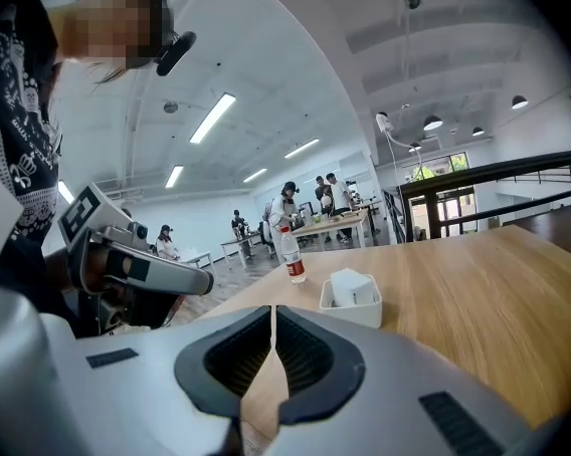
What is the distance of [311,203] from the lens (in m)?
5.364

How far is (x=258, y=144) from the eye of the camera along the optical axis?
459.4 centimetres

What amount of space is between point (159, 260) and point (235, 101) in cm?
381.4

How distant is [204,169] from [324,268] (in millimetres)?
5790

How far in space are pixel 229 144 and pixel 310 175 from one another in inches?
114.80

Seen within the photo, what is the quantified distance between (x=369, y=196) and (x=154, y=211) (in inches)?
280.35

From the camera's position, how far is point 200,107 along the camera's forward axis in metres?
2.360

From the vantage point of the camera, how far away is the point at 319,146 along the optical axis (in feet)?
16.914

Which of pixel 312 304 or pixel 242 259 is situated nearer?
pixel 312 304

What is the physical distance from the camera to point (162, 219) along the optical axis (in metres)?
4.054

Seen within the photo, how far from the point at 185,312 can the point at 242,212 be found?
4.351 metres

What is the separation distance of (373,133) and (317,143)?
2.750 metres

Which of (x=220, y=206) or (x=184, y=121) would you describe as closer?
(x=184, y=121)

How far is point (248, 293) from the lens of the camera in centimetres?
58.7

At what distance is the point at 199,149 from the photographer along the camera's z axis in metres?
3.727

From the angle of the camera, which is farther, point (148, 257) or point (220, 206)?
point (220, 206)

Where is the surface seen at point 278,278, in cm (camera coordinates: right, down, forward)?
(-2.8, 23.1, 67.1)

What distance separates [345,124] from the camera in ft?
14.223

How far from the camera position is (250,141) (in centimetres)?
428.9

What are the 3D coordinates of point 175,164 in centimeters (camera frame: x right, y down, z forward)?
(-333.1, -201.3, 382.8)

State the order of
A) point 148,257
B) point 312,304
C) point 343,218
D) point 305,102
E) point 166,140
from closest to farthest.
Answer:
1. point 148,257
2. point 312,304
3. point 343,218
4. point 166,140
5. point 305,102

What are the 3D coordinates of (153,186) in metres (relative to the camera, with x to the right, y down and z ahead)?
(-4.225, -1.412, 3.833)

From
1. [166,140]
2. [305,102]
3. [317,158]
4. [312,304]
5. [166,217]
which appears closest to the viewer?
[312,304]
